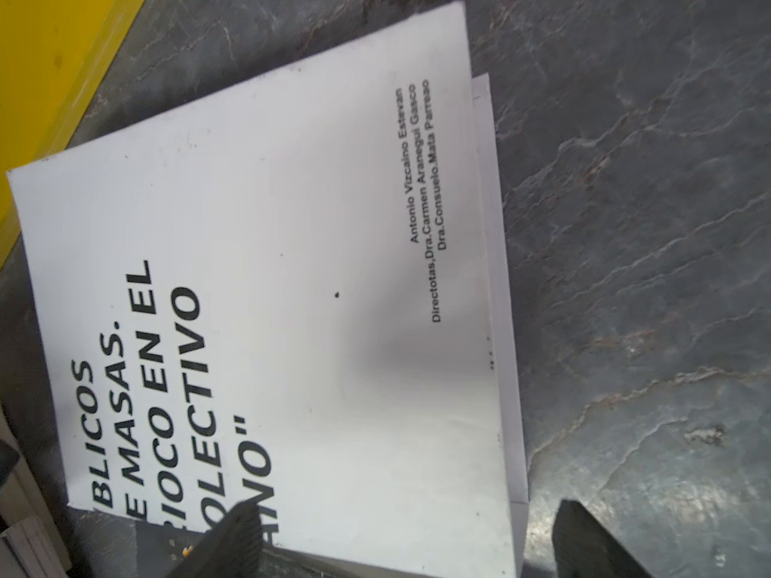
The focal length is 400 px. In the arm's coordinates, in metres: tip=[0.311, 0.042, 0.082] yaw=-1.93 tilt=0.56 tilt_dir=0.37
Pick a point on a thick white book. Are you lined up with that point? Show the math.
Thick white book: at (264, 243)
Going straight down, the gripper lands at: (437, 469)
Gap right in the image ≈ -0.061 m
Gap up in the image ≈ 0.065 m
Image right, in the arm's axes = (cos(yaw), sin(yaw)) = (cos(-1.93), sin(-1.93)) = (-0.352, -0.936)
Image up, in the arm's axes = (-sin(yaw), cos(yaw)) = (0.936, -0.352)
Move = gap right × image right + gap up × image up = -0.061 × (-0.352, -0.936) + 0.065 × (0.936, -0.352) = (0.082, 0.034) m
New position = tip + move = (0.311, 0.042) + (0.082, 0.034) = (0.393, 0.076) m
Length of the move = √(0.082² + 0.034²) = 0.089 m
Lined up (within 0.02 m)? 0.089 ≥ 0.02, so no
